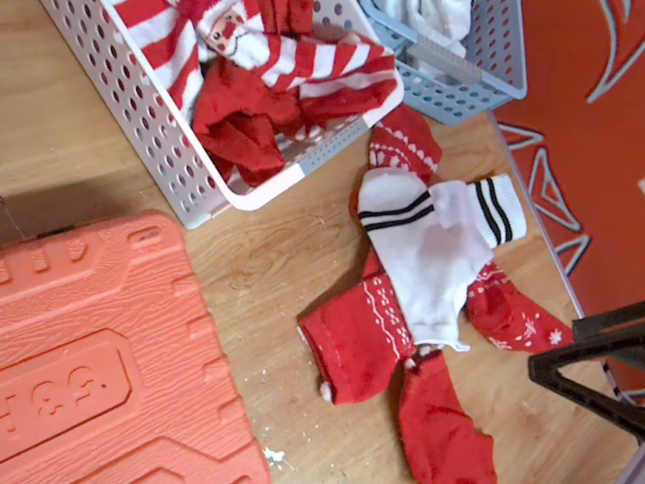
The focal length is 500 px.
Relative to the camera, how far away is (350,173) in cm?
50.2

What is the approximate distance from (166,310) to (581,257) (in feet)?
2.049

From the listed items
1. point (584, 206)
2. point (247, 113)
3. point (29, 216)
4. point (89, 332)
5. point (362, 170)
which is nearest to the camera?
point (89, 332)

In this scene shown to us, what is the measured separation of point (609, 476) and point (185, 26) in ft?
2.036

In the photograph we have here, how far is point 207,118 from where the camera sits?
1.162 ft

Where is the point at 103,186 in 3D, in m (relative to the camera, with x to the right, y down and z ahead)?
(-0.159, -0.038, 0.337)

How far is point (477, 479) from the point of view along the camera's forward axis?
0.476 meters

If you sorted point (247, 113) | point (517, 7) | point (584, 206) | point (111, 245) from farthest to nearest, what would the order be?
point (584, 206) → point (517, 7) → point (247, 113) → point (111, 245)

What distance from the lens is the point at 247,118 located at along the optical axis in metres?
0.382

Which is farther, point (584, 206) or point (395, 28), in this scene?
point (584, 206)

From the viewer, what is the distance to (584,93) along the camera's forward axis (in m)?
0.692

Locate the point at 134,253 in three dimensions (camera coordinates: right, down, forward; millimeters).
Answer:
(-114, 6, 282)

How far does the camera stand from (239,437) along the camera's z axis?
296 millimetres

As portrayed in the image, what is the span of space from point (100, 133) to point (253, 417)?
231 mm

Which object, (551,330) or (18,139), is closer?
(18,139)

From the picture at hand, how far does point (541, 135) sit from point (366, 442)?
481 millimetres

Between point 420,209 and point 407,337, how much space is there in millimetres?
118

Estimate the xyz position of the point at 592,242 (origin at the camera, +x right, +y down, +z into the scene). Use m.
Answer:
(0.329, 0.003, 0.737)

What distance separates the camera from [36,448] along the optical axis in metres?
0.222

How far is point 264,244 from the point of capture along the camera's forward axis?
1.366ft

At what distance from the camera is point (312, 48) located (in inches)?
15.45

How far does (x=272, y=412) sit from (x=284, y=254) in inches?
4.83

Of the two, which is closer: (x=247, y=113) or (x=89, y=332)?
(x=89, y=332)
